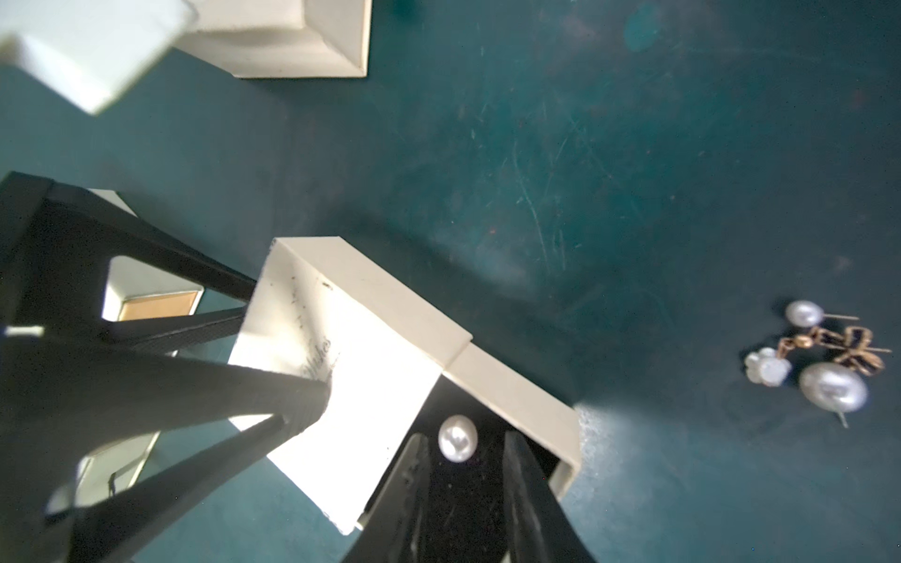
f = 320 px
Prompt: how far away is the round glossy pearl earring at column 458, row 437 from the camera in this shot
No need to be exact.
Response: About 0.10 meters from the camera.

